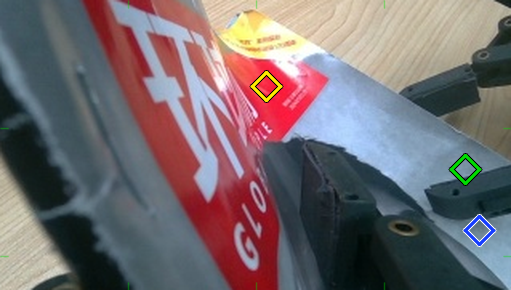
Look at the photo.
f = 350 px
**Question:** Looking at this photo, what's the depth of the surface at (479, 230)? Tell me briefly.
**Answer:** The distance from the camera to the surface at (479, 230) is 16.0 cm.

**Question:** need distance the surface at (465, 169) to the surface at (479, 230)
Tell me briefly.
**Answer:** Straight-line distance, the surface at (465, 169) to the surface at (479, 230): 2.9 cm.

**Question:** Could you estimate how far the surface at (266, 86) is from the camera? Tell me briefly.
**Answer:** The distance between the lens and the surface at (266, 86) is 18.5 cm.

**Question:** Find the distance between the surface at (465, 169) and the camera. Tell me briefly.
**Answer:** Looking through the camera, the surface at (465, 169) is about 17.1 cm away.

